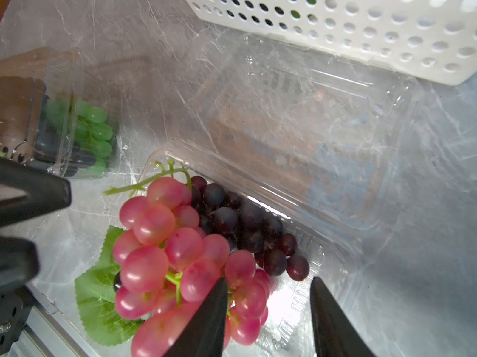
With the picture turned half a revolution, where would the gripper lie relative to the green leaf @ x=111, y=330, left or right?
Answer: left
From the camera's view, which side of the green leaf @ x=111, y=330, left or right, is nearer to the gripper?
Answer: right
